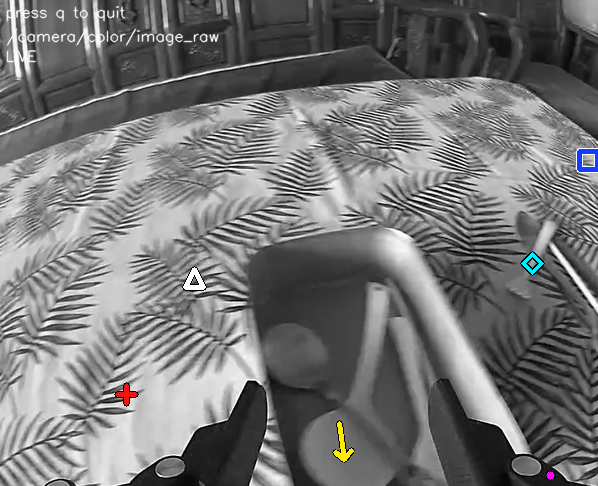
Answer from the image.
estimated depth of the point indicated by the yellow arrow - 19 cm
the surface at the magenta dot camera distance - 6 cm
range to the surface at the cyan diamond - 32 cm
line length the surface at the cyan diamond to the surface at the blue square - 32 cm
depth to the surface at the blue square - 49 cm
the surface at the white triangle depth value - 34 cm
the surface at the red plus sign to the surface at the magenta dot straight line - 27 cm
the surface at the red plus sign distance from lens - 26 cm
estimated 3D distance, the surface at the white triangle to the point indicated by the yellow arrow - 20 cm
